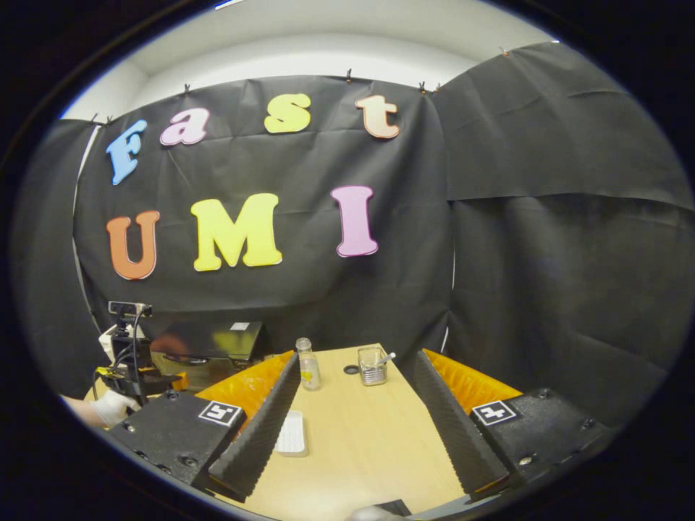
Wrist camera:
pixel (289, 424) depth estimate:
417 mm.
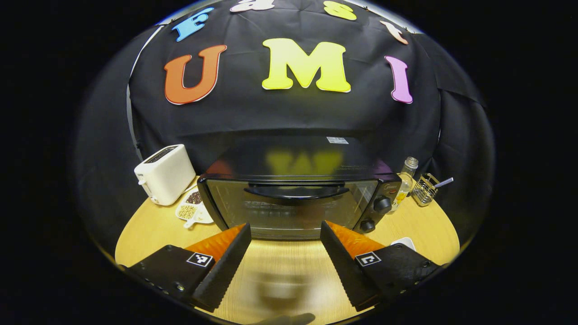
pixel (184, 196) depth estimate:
380 mm.
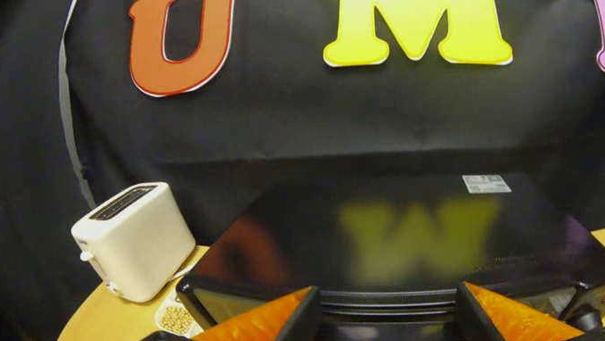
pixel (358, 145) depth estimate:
449 mm.
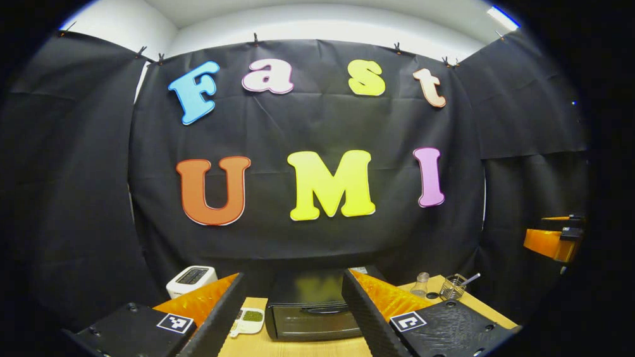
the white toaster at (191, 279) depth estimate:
448 mm.
